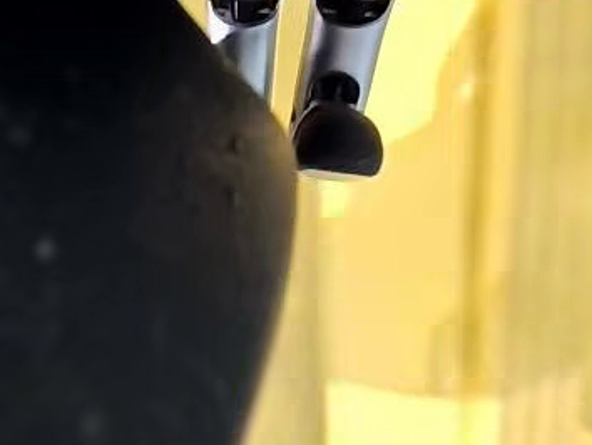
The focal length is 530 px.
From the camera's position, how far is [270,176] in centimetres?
6.1

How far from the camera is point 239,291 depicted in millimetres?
53

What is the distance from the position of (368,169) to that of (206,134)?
67 millimetres

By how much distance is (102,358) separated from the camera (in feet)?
0.140

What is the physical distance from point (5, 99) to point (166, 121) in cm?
1.5

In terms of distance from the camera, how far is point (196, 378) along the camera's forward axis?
48 mm

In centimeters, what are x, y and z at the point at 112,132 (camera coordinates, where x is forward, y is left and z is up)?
(4.6, 1.7, 0.8)

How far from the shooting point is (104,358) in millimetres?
43

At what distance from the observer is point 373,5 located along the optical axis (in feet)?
0.373

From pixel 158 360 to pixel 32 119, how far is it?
0.024m

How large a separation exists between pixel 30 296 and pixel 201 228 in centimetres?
1.7

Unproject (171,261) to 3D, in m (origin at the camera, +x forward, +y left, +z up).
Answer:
(0.048, 0.012, -0.004)

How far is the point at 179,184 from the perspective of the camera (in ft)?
0.163

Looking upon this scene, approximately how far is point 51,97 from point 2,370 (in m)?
0.023

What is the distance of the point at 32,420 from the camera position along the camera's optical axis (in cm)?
3.9

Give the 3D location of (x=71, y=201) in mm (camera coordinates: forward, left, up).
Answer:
(43, 19, 2)

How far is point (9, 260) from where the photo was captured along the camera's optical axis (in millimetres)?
40
